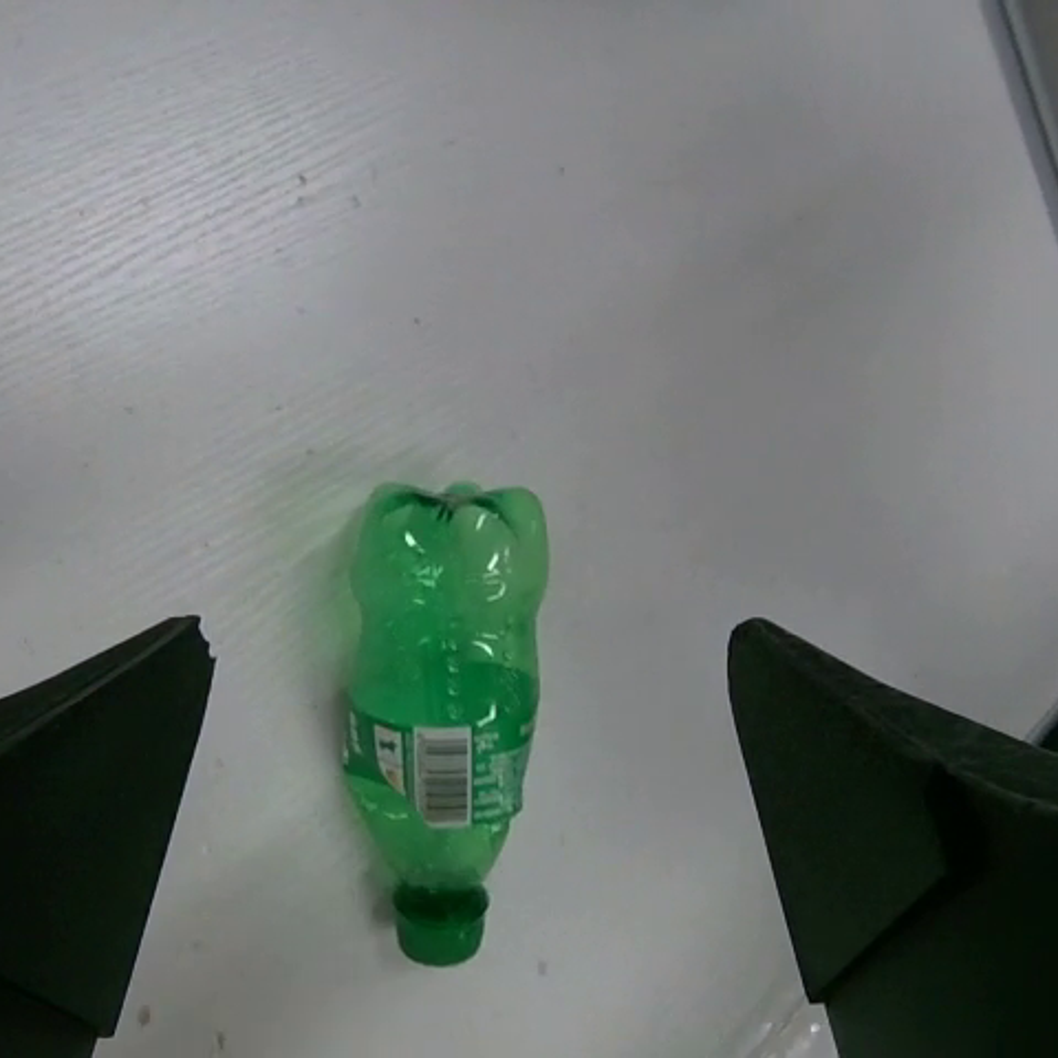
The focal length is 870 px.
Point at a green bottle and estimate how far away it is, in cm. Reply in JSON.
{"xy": [452, 563], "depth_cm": 25.6}
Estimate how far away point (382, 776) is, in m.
0.267
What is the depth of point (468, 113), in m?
0.309
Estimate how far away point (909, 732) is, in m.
0.091
